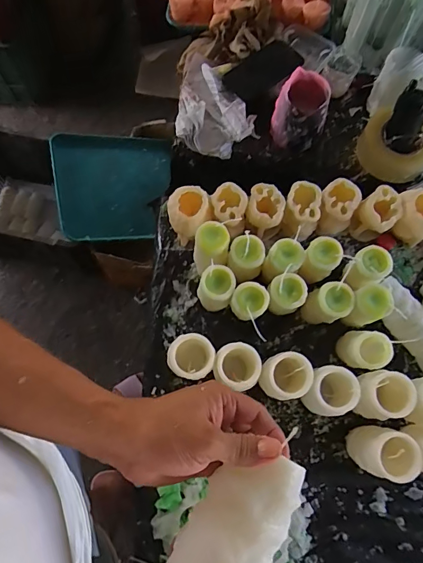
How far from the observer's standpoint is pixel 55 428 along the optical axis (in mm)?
313

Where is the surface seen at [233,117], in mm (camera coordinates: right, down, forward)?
(41, -304, 744)

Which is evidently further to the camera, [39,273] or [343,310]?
[39,273]

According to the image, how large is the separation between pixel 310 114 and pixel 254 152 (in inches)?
5.23

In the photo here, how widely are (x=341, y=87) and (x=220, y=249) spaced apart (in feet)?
1.524

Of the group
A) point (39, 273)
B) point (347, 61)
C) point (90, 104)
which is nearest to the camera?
point (347, 61)

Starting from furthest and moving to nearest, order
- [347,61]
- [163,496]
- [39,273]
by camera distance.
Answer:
[39,273], [347,61], [163,496]

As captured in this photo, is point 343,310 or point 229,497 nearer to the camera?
point 229,497

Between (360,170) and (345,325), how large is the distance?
318 millimetres

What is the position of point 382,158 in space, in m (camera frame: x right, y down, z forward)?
(0.324, -0.234, 0.760)

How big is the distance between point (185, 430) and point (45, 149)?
142.2 centimetres

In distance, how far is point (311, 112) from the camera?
679 millimetres

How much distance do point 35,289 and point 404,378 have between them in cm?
133.5

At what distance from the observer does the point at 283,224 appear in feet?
2.321

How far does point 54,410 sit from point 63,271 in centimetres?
128.5

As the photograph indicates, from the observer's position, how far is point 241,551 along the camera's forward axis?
0.289 meters

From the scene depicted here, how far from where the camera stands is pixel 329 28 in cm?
86.0

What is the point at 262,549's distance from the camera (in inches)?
11.52

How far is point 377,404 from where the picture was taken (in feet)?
1.787

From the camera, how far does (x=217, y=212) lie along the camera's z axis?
650mm

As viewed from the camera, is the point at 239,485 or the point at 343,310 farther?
the point at 343,310

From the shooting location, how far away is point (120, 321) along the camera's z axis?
145.5 cm

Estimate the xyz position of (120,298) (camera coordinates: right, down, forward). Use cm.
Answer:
(-33.1, 6.1, 146.5)
